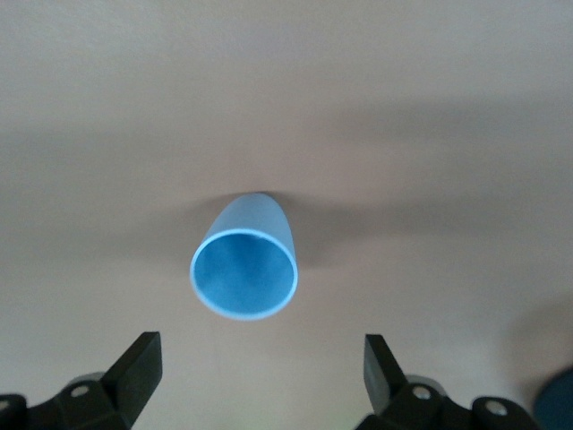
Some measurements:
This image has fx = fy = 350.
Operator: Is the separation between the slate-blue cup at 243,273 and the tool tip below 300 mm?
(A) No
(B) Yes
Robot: B
